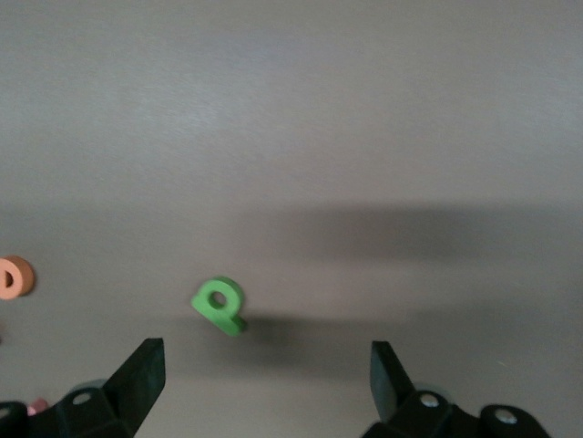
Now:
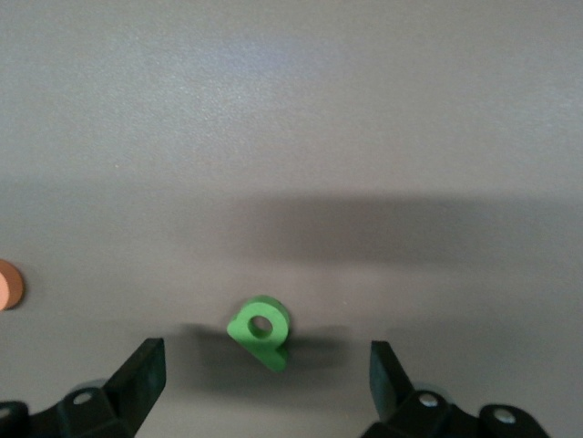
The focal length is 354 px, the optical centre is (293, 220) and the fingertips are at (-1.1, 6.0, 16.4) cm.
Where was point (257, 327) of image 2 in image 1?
[215, 300]
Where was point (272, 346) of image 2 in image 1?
[227, 315]
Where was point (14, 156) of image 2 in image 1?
[23, 175]
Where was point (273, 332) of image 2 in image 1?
[228, 304]
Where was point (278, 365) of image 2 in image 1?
[232, 330]
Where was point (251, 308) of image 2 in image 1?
[210, 286]
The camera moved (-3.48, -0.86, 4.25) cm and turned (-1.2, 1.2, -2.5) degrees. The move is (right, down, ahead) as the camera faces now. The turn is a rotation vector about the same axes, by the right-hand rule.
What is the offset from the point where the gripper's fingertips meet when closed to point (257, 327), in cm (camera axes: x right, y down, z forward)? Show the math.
Match in image 1: (215, 300)
Lens distortion: small
With the camera's turn undone = (215, 300) rotated by (1.2, -1.2, 2.5) degrees = (204, 289)
Disparity in x = 204 - 257 = -53 px
Pixels from centre = 204 - 293 = -89 px
Depth = (focal length * move right - pixels from centre * move ahead) / disparity = (354 * (-3.48) - (-89) * 4.25) / (-53) = (-1231.92 - (-378.25)) / (-53) = -853.67 / (-53) = 16.1 cm
Right of the camera = (x - centre x) * depth / focal length = (257 - 293) * 16.1 / 354 = -1.6 cm
Down from the camera = (y - centre y) * depth / focal length = (327 - 220) * 16.1 / 354 = 4.9 cm
From the fingertips = (right, down, depth) - fingertips = (-1.6, 4.9, 16.1) - (-1.1, 6.0, 16.4) = (-0.5, -1.1, -0.3) cm
Between the fingers? maybe
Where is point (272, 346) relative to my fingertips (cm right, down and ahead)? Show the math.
Match in image 1: (227, 315)
Lens distortion: small
With the camera's turn undone = (227, 315) rotated by (1.2, -1.2, 2.5) degrees = (216, 304)
Disparity in x = 216 - 272 = -56 px
Pixels from centre = 216 - 293 = -77 px
Depth = (focal length * move right - pixels from centre * move ahead) / disparity = (354 * (-3.48) - (-77) * 4.25) / (-56) = (-1231.92 - (-327.25)) / (-56) = -904.67 / (-56) = 16.2 cm
Right of the camera = (x - centre x) * depth / focal length = (272 - 293) * 16.2 / 354 = -1.0 cm
Down from the camera = (y - centre y) * depth / focal length = (346 - 220) * 16.2 / 354 = 5.8 cm
From the fingertips = (right, down, depth) - fingertips = (-1.0, 5.8, 16.2) - (-1.1, 6.0, 16.4) = (0.1, -0.2, -0.2) cm
Between the fingers? yes
